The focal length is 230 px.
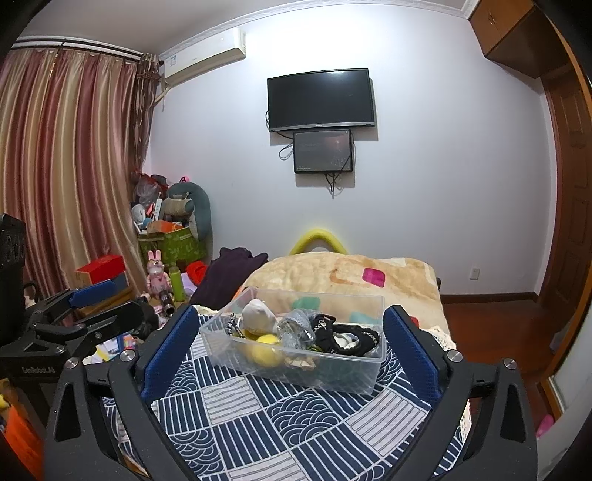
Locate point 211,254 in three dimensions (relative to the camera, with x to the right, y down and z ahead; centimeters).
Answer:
(-70.3, 8.2, 198.7)

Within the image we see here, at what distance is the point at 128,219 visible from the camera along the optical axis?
5.046ft

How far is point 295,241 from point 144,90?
2080 mm

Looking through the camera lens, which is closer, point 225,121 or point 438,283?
point 438,283

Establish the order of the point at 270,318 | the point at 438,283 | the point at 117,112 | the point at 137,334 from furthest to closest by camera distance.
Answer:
1. the point at 117,112
2. the point at 438,283
3. the point at 137,334
4. the point at 270,318

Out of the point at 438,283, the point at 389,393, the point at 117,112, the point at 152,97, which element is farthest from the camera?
the point at 152,97

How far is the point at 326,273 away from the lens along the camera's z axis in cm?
80.2

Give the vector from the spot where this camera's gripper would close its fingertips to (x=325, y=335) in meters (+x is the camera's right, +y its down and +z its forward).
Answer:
(0.044, 0.076, 0.141)

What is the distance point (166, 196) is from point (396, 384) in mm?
2100

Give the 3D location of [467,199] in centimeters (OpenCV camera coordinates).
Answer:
(126.0, -32.6, 123.8)

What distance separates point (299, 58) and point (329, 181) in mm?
1012

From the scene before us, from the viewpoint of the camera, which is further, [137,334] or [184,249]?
[184,249]

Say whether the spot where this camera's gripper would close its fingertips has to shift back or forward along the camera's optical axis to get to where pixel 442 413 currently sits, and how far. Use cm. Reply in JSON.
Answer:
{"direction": "back", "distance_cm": 8.8}

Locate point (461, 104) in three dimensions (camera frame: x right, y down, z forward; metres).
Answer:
(1.230, -1.005, 1.038)

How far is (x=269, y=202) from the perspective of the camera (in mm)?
1692

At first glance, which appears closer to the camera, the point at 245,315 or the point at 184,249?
the point at 245,315

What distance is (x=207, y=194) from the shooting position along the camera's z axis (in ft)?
5.99

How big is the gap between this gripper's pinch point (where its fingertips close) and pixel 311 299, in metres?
0.29

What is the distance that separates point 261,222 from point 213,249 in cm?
54.7

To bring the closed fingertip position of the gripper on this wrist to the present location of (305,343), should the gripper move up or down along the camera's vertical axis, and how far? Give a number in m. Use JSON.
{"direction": "down", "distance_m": 0.085}

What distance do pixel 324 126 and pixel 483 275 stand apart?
166.9 centimetres

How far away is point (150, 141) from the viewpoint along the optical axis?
1.86m

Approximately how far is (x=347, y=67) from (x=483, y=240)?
1.62 metres

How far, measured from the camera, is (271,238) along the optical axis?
1772 millimetres

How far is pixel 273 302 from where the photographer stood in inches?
16.95

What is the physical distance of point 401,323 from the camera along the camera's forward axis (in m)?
0.09

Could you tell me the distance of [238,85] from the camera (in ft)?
4.85
